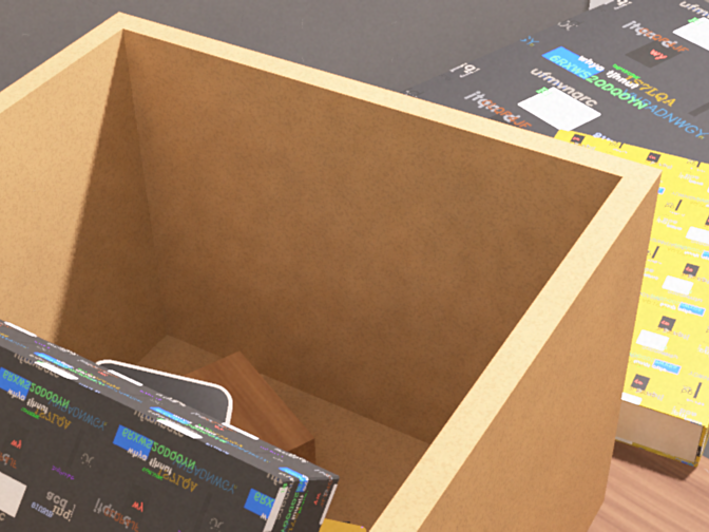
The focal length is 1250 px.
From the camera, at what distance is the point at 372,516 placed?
0.677m

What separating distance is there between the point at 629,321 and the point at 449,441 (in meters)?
0.193

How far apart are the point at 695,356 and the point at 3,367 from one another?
413 mm

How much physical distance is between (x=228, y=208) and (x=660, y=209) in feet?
1.012

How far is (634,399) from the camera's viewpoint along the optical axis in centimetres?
70.1

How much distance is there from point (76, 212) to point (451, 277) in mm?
203

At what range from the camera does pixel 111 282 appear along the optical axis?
71.7 centimetres

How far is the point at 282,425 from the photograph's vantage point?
2.192 ft

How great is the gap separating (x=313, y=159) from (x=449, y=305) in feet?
0.334

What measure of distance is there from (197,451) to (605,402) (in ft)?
0.767

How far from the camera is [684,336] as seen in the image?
29.14 inches

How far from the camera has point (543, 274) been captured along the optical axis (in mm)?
600

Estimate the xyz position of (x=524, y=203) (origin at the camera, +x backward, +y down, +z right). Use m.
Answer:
(-0.581, -0.029, 0.079)

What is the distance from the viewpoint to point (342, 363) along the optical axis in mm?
716

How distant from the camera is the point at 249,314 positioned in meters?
0.735

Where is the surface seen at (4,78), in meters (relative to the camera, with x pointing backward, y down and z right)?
(-0.890, -0.134, -0.250)

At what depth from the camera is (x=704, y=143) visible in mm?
955

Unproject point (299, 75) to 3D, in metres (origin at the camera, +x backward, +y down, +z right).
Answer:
(-0.613, -0.093, -0.027)

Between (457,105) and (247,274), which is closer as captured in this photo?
(247,274)
